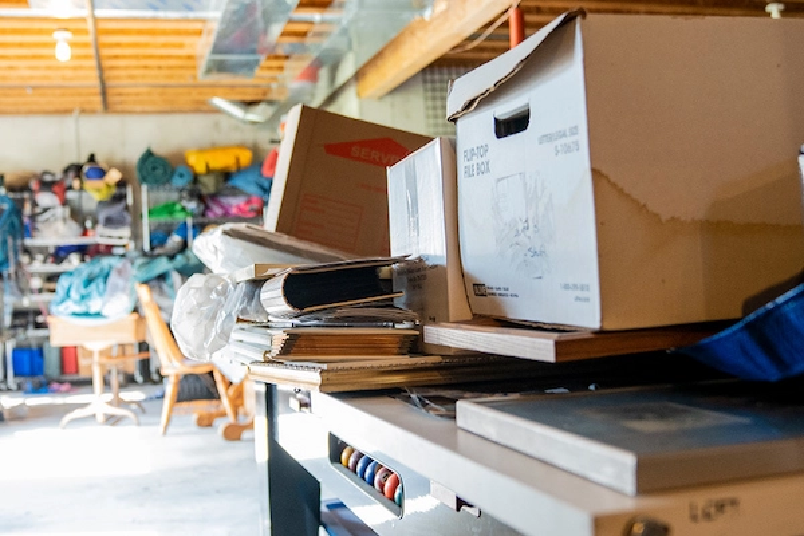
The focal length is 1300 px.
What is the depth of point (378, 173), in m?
2.53
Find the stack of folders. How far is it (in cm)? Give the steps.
Position in the image: (327, 315)
Edge pixels: (236, 326), (414, 312)
Size in pixels = √((414 - 236)² + (326 - 312)²) = 179 px
Actual size ≈ 25.6 cm
Depth = focal length · actual size / size in pixels = 1300 · 25.6 / 179 = 185.9 cm
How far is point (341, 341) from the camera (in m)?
1.81
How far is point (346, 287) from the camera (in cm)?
187.6
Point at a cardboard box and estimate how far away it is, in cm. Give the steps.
Position in the image: (428, 235)
Edge pixels: (422, 149), (436, 353)
Size in pixels = √((436 - 422)² + (353 - 149)²) = 204 px
Actual size ≈ 28.4 cm
Depth = focal length · actual size / size in pixels = 1300 · 28.4 / 204 = 181.0 cm
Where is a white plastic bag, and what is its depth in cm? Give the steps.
Position in the image: (204, 315)
Edge pixels: (193, 358), (215, 275)
Size in pixels = √((215 - 193)² + (358 - 275)²) = 86 px
Actual size ≈ 16.6 cm
Depth = focal length · actual size / size in pixels = 1300 · 16.6 / 86 = 250.9 cm
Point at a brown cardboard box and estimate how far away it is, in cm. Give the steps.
Position in the image: (335, 180)
Edge pixels: (323, 244), (349, 118)
Size in pixels = √((349 - 323)² + (244 - 118)²) = 129 px
Actual size ≈ 24.9 cm
Depth = focal length · actual size / size in pixels = 1300 · 24.9 / 129 = 250.9 cm
